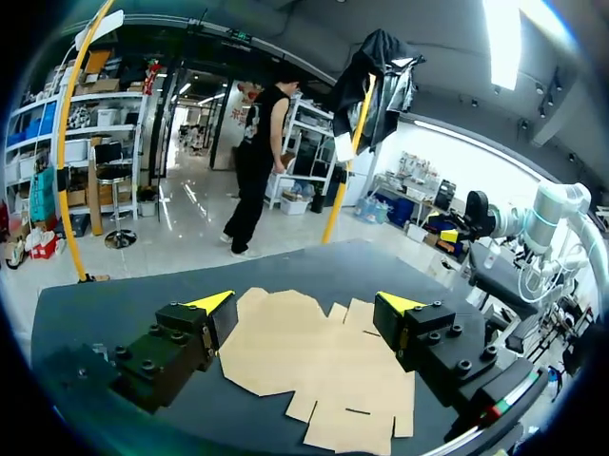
Query: Quick one: depth of the blank at column 313, row 366? A rough figure will do.
Result: 1 ft.
Query: Quick one: depth of the surface at column 446, row 161? A rough figure will do.
Result: 12 ft.
Query: Quick one: depth of the surface at column 433, row 275? A rough figure will do.
Result: 7 ft.
Query: Quick one: depth of the surface at column 422, row 220? A rough figure will do.
Result: 13 ft.
Query: Quick one: depth of the surface at column 189, row 222? A rough figure will do.
Result: 7 ft.
